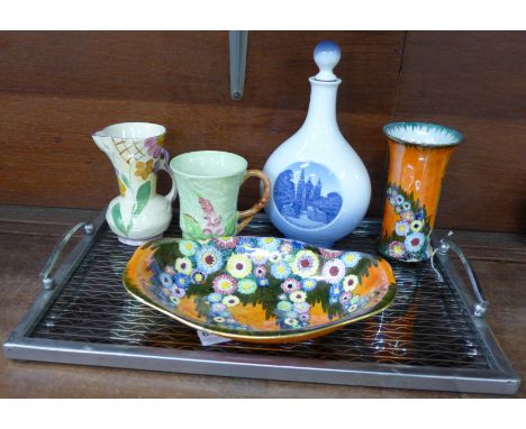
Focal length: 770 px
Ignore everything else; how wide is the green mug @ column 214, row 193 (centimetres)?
10.6 centimetres.
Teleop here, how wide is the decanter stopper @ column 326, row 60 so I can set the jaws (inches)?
1.1 inches.
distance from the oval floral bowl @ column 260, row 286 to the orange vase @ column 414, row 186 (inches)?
8.4 inches.
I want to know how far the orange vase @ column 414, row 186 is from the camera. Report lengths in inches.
35.4 inches.
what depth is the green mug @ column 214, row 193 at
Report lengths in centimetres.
87.5 centimetres.
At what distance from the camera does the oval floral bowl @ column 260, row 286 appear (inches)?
34.5 inches.
